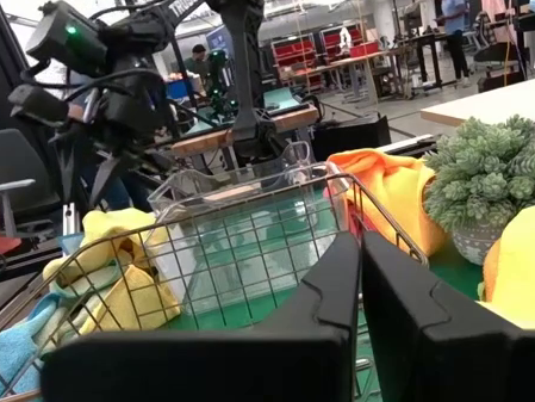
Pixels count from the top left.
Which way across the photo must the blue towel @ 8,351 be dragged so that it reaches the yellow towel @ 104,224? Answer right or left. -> right
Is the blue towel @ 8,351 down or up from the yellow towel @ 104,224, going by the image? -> down
